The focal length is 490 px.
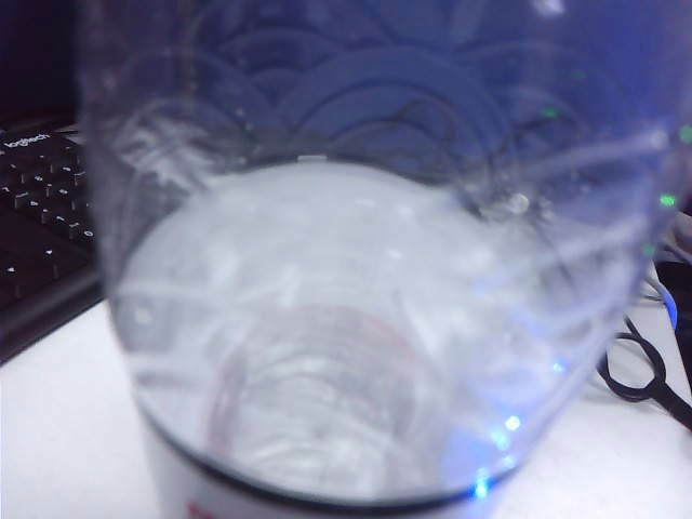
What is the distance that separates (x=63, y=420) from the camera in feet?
0.579

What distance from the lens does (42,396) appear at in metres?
0.183

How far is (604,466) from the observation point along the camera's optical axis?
0.201 m

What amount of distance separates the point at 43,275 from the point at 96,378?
0.061m

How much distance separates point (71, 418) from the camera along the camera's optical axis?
17.7 cm

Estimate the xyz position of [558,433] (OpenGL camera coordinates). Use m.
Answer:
(0.087, -0.074, -0.212)

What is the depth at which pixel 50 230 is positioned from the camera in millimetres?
238

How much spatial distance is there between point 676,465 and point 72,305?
10.58 inches

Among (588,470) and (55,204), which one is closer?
(588,470)

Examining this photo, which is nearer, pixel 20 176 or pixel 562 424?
pixel 562 424

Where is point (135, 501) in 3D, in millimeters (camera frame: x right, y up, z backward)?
(-70, -76, -157)

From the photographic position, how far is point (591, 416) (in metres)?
0.223

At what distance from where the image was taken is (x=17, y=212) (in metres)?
0.239

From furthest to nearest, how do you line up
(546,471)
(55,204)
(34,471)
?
(55,204), (546,471), (34,471)

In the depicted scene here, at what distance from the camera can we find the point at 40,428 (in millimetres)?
172

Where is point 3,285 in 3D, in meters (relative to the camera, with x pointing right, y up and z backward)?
(-0.148, -0.011, -0.207)

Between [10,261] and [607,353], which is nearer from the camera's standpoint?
[10,261]

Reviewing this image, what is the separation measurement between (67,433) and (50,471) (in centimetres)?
1.5

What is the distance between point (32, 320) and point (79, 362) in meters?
0.031

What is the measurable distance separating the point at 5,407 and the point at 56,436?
0.081 ft

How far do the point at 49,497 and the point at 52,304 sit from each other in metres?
0.090

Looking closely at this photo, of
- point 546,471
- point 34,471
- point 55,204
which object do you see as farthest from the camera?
point 55,204

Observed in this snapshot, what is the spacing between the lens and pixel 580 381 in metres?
0.233
